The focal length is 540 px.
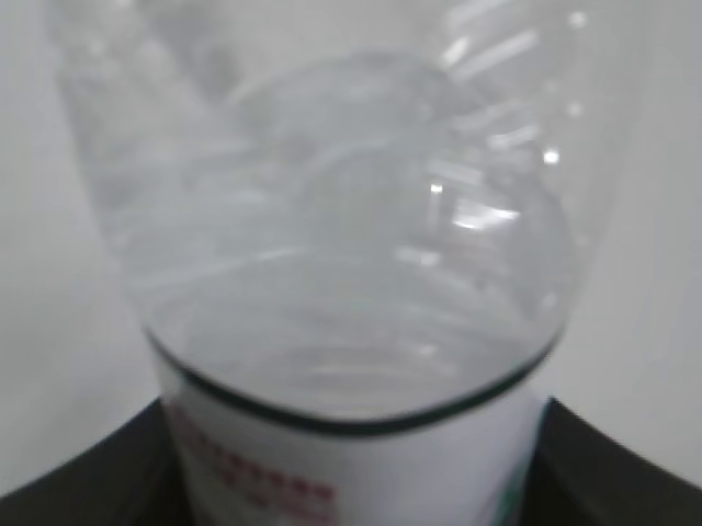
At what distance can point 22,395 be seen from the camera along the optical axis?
0.716 feet

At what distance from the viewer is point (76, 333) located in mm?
250

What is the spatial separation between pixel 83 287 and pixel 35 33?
17.1 centimetres

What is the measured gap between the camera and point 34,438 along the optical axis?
213 millimetres

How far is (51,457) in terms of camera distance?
0.701 ft

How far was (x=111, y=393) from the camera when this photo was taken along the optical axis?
246 millimetres

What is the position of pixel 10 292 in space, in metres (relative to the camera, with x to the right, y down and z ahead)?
(-0.150, 0.021, 0.237)

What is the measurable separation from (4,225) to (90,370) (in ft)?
0.26

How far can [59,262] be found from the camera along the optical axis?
0.26m

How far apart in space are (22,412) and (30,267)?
6.7 cm

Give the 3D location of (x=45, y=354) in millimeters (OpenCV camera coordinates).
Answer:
(-133, 48, 234)

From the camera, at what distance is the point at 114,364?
10.03 inches

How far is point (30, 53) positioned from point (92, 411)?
21.8 centimetres

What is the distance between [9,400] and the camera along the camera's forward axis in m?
0.21
